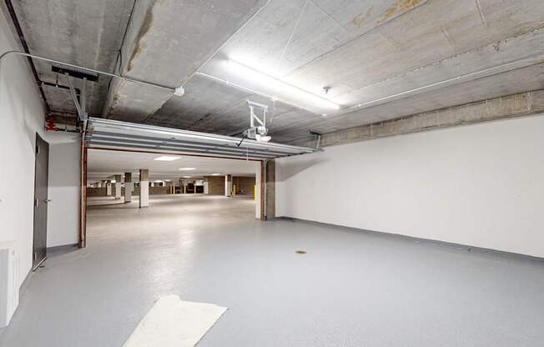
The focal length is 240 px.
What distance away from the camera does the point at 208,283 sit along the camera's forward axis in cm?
275

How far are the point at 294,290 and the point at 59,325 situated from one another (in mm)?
2063

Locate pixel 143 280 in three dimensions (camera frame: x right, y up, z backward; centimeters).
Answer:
(-154, -128, -282)

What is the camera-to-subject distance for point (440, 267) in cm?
323

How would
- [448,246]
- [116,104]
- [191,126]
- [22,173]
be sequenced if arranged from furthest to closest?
[191,126], [448,246], [116,104], [22,173]

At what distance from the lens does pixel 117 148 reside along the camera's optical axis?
4887mm

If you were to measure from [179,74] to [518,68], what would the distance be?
3825mm

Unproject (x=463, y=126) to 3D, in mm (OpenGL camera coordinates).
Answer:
(3343, 823, -4137)

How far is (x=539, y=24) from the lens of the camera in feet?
6.48

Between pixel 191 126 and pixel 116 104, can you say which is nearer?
pixel 116 104

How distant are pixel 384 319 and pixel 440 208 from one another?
10.5 ft

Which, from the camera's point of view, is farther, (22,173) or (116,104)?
(116,104)

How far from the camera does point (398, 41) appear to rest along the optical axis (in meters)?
2.22

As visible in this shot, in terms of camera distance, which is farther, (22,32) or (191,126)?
(191,126)

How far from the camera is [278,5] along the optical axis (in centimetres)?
177

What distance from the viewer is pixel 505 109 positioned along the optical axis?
12.0ft

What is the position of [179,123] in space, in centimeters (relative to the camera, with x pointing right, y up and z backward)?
(-191, 103, -490)

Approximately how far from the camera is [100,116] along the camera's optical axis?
430 cm

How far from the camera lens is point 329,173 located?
620cm

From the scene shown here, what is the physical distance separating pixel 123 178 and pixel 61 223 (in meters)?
16.6

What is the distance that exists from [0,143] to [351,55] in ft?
10.1

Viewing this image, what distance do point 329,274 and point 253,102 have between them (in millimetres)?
2662

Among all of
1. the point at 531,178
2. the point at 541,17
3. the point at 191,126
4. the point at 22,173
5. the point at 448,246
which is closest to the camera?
the point at 541,17
